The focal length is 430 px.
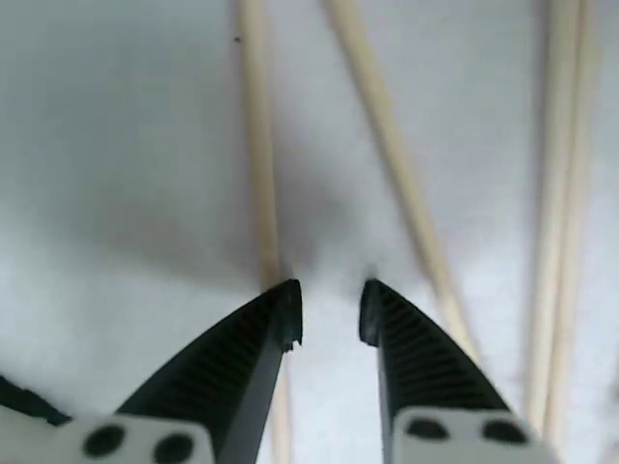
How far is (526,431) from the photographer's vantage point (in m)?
0.074

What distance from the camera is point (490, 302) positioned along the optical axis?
14.0 cm

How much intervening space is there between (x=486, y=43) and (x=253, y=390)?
0.102 metres

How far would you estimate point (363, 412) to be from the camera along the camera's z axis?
153 mm

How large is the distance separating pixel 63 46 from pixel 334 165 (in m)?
0.075

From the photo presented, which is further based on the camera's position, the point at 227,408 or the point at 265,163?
the point at 265,163

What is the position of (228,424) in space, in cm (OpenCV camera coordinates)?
(-1.7, 3.6, 8.1)

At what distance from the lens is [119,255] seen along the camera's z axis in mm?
129

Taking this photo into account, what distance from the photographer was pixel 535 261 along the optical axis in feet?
0.441

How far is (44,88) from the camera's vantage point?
11.2cm

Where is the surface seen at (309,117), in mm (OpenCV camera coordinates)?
(-3, -31, 118)

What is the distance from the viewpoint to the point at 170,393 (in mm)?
88

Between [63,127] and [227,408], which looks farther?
[63,127]

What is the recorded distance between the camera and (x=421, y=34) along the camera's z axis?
112 millimetres

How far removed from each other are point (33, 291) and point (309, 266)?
0.272 feet

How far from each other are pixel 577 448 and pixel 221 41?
184 millimetres

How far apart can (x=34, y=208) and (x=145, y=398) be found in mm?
70

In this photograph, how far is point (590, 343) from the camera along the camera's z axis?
0.146 meters

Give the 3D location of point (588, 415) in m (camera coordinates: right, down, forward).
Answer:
(0.097, 0.066, 0.156)
